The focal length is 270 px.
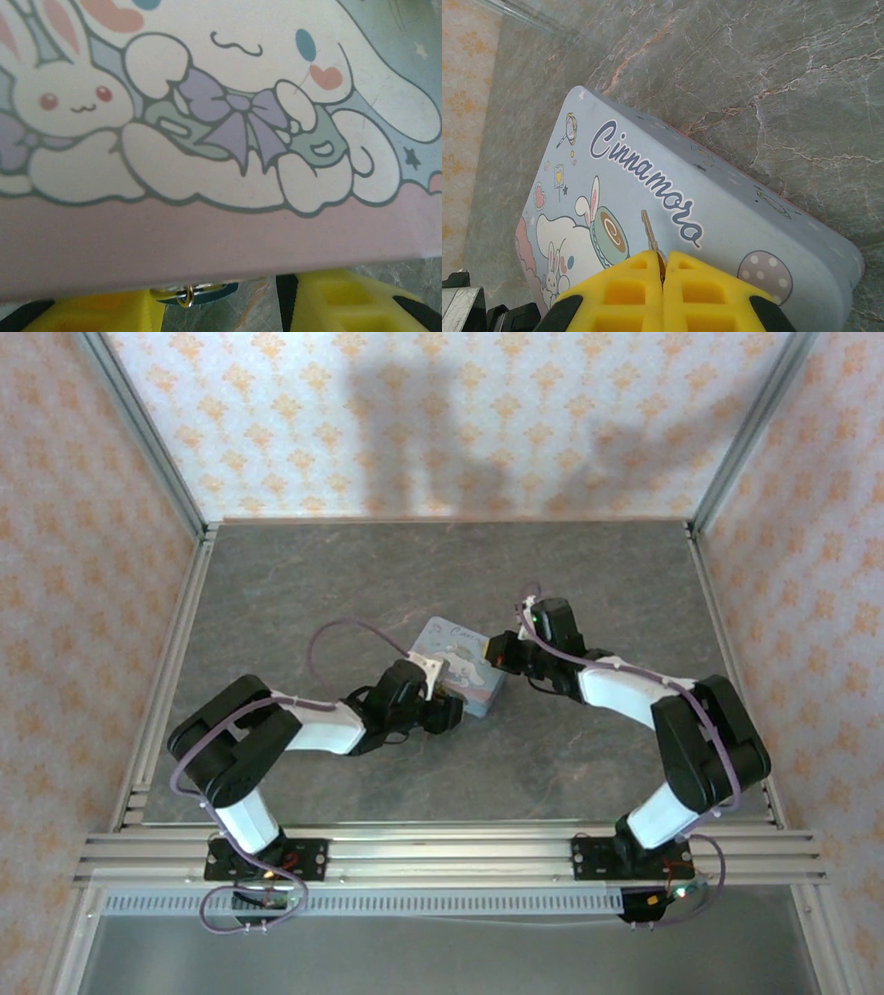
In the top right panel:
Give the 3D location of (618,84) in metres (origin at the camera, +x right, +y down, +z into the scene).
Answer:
(-0.047, -0.077, 0.265)

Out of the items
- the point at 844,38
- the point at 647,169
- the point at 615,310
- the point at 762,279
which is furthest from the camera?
the point at 844,38

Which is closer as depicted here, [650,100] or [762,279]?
[762,279]

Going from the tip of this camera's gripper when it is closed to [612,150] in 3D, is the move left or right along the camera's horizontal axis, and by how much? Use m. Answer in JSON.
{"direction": "left", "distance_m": 0.026}

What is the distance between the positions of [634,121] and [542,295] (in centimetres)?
12.0

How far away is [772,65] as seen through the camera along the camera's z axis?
163 millimetres

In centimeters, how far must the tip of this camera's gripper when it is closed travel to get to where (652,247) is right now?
1.3

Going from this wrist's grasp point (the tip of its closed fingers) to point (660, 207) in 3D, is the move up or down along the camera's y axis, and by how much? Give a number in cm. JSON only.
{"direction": "up", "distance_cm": 1.8}

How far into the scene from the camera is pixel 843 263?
0.277ft

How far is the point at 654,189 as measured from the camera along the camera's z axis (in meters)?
0.11

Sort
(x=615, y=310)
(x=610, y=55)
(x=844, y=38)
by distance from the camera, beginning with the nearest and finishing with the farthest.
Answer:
1. (x=615, y=310)
2. (x=844, y=38)
3. (x=610, y=55)

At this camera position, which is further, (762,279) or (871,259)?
(871,259)

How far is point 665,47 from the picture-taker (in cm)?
22.8

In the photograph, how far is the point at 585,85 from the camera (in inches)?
12.15

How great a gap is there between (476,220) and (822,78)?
60.5cm

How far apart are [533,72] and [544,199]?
328mm

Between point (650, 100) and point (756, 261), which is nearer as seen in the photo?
point (756, 261)

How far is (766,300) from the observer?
0.06m

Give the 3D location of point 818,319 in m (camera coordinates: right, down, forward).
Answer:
(0.041, 0.042, 0.072)

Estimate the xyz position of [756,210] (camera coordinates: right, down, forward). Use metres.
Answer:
(0.030, 0.015, 0.090)

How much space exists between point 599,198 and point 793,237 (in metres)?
0.09

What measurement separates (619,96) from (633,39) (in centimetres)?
5.7

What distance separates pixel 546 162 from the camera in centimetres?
17.6

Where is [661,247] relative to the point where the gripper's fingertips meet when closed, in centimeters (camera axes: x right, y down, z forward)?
(-0.2, -0.3, 1.1)

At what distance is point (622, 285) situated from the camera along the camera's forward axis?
2.86 inches

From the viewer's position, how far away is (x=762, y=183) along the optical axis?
0.16 metres

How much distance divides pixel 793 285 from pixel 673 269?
0.113ft
